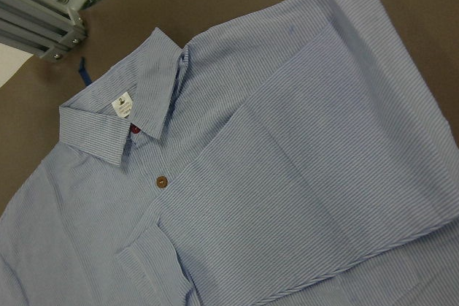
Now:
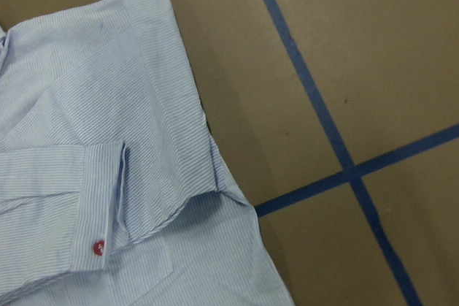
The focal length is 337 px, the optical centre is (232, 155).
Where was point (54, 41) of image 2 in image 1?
[236, 52]
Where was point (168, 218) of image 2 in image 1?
[421, 231]
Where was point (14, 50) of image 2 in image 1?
[191, 65]
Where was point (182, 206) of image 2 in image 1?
[450, 220]
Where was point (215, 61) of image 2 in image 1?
[439, 56]
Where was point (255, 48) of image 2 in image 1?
out of view
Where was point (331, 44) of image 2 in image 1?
out of view
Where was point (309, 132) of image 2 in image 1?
out of view
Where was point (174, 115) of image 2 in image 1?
[427, 124]
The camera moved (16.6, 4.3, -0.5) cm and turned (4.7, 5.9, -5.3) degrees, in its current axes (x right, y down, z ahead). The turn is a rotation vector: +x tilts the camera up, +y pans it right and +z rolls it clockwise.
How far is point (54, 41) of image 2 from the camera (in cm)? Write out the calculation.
Match in image 1: (236, 52)
Lens distortion: small
Corrected for the turn = (236, 52) rotated by (-4.7, -5.9, 5.3) degrees = (210, 81)
Shift in x = 210 - 54 = 156 px
Pixels from centre = 210 - 232 = -22 px
Depth = (focal length · move right - pixels from centre · move ahead) / shift = (337 · 16.6 - (-22) · (-0.5)) / 156 = (5594.2 - 11) / 156 = 5583.2 / 156 = 35.8 cm
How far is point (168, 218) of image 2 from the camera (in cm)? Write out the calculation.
Match in image 1: (421, 231)
Lens distortion: small
Corrected for the turn = (421, 231) rotated by (-4.7, -5.9, 5.3) degrees = (373, 271)
Shift in x = 373 - 168 = 205 px
Pixels from centre = 373 - 232 = 141 px
Depth = (focal length · move right - pixels from centre · move ahead) / shift = (337 · 16.6 - 141 · (-0.5)) / 205 = (5594.2 - (-70.5)) / 205 = 5664.7 / 205 = 27.6 cm
